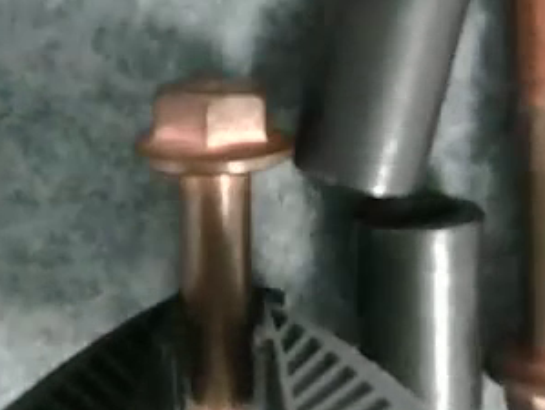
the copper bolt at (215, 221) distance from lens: 10.9 cm
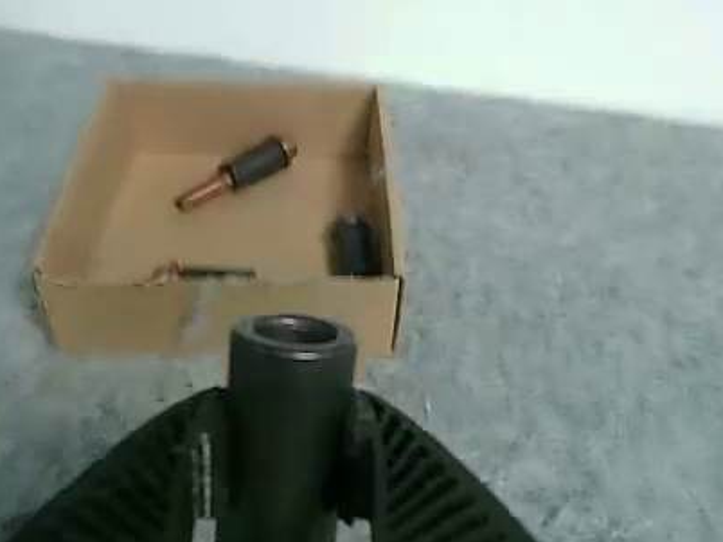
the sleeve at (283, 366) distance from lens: 11.5 cm
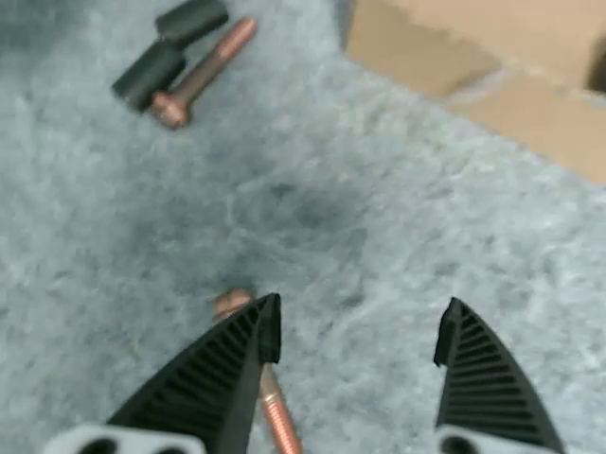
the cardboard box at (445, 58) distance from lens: 18.8 cm
